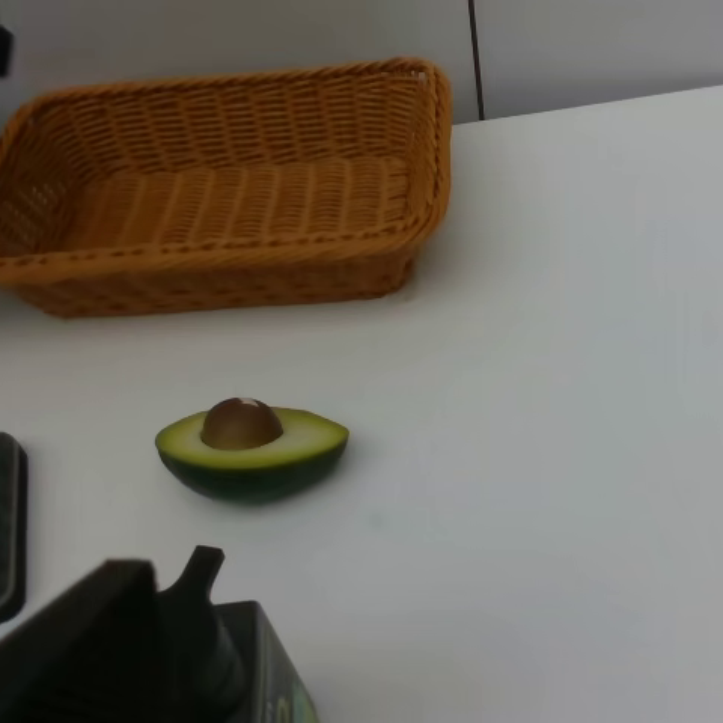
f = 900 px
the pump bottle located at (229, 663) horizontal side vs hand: left
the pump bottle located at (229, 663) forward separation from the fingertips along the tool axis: 12.5 centimetres
